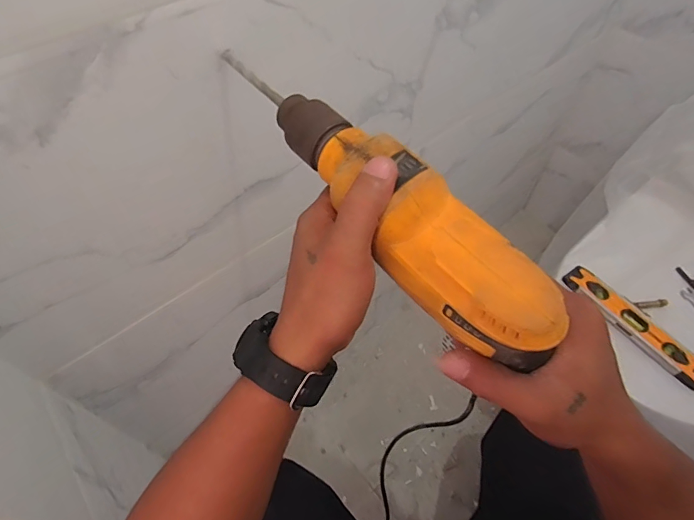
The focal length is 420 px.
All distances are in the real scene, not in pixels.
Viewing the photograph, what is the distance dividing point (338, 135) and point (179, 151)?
0.198m

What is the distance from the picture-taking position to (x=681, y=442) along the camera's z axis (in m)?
0.581

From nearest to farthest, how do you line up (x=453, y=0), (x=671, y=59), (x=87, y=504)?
(x=87, y=504)
(x=453, y=0)
(x=671, y=59)

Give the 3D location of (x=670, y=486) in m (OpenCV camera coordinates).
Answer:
(0.225, 0.158, 0.298)

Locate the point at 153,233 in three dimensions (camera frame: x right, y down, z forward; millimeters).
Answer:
(-200, -28, 424)

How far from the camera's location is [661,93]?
897 millimetres

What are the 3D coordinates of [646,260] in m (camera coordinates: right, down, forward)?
(0.499, 0.001, 0.715)

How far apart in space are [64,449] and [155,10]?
406 millimetres

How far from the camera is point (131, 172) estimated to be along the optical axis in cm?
36.6

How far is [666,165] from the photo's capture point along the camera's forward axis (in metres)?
0.738

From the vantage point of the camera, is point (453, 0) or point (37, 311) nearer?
point (37, 311)

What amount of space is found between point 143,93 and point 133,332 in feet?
1.017

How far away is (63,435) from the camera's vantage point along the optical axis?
0.416 m

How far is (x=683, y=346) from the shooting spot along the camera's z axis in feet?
2.017

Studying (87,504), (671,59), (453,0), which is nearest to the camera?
(87,504)

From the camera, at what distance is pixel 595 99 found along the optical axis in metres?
0.983

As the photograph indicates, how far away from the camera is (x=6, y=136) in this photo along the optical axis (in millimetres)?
283

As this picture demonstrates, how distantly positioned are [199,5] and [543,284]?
1.018ft

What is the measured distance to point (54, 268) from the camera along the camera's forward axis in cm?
37.4

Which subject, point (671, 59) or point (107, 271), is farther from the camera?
point (671, 59)

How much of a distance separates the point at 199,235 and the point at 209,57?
0.636 ft

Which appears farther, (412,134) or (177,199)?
(412,134)

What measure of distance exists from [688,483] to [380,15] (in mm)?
491
